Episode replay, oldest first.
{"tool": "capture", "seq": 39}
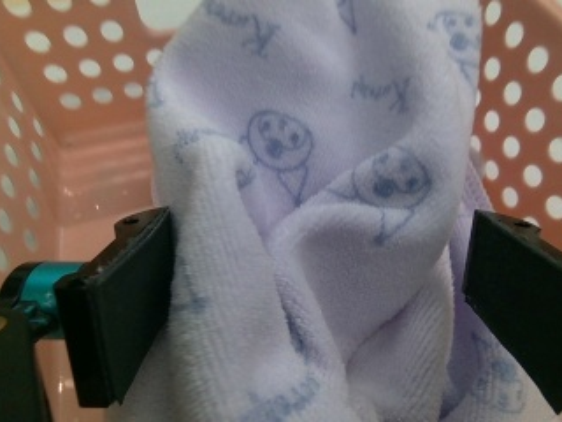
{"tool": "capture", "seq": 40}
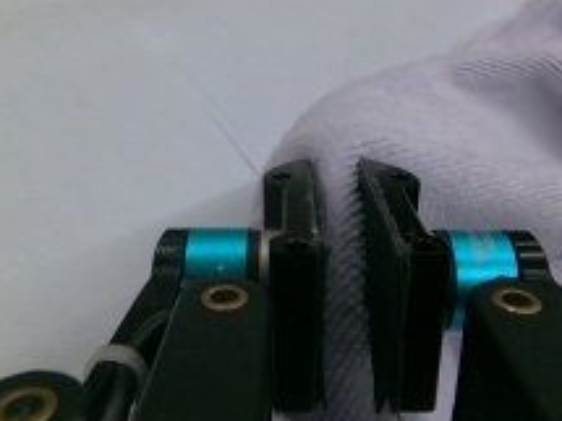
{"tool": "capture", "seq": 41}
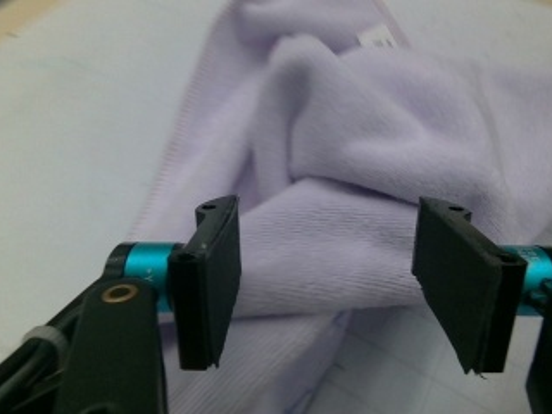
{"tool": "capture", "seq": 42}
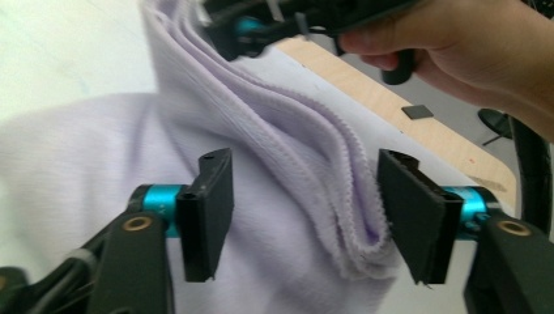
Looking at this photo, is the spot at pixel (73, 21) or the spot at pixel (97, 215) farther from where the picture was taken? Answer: spot at pixel (73, 21)
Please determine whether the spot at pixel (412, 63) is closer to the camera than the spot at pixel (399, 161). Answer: no
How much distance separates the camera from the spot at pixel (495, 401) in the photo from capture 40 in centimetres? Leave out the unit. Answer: 6.5
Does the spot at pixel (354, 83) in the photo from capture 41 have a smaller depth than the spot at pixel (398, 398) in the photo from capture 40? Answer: no
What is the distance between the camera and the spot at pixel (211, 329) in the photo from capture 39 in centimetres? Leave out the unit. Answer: 7.4
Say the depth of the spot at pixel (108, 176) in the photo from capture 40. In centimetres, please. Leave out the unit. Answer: 19.0
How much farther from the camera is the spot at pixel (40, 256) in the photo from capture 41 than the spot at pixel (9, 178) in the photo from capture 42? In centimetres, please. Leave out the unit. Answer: 3.0
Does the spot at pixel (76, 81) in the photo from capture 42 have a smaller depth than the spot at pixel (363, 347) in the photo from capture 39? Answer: no
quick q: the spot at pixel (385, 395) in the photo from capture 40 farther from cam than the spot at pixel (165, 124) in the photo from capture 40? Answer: no
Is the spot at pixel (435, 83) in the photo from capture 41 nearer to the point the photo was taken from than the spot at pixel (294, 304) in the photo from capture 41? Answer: no
